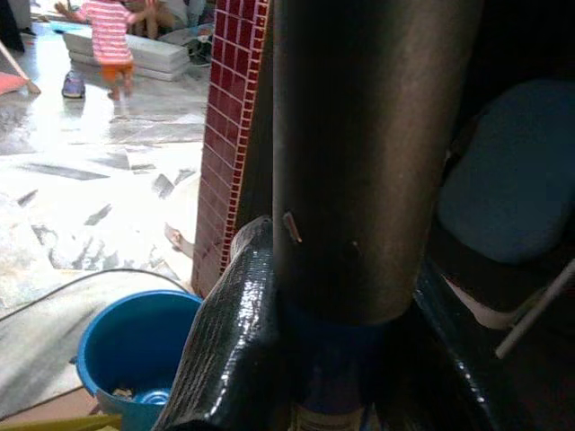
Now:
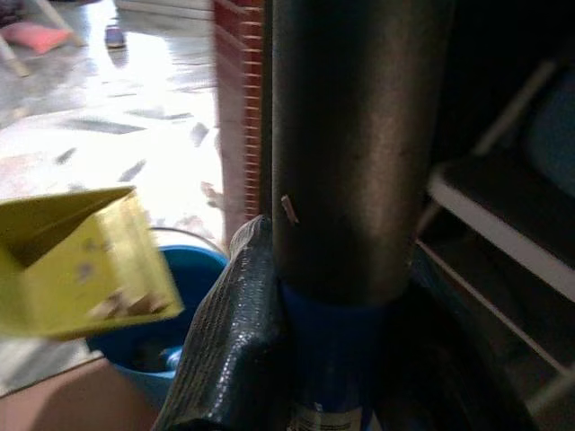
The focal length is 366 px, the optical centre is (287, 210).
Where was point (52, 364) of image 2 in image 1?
[22, 398]
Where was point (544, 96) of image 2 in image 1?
[448, 173]
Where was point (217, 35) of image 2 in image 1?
[215, 111]
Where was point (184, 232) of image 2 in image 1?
[152, 273]
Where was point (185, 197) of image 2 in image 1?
[151, 242]
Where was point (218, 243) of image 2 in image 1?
[185, 284]
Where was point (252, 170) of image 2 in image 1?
[234, 216]
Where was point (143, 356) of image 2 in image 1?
[121, 384]
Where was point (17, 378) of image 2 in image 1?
out of view
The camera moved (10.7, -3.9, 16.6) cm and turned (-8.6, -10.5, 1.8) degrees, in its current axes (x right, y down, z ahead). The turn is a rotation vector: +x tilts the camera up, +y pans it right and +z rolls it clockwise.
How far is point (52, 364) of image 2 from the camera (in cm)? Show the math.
Same point in image 1: (22, 398)
Lens distortion: small
With the camera's turn undone = (22, 398) rotated by (8.6, 10.5, -1.8) degrees = (129, 324)
Parallax in x = 129 - 52 = 77 px
Pixels from centre = 129 - 287 = -158 px
Depth = (focal length × move right - pixels from centre × move ahead) / parallax = (366 × 10.7 - (-158) × 16.6) / 77 = (3916.2 - (-2622.8)) / 77 = 6539 / 77 = 84.9 cm
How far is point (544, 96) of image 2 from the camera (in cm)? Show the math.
Same point in image 1: (448, 173)
Lens distortion: small
With the camera's turn undone = (448, 173) rotated by (8.6, 10.5, -1.8) degrees = (540, 102)
Parallax in y = 102 - 96 = 6 px, too small to triangulate
Depth by eye ≈ 79.1 cm
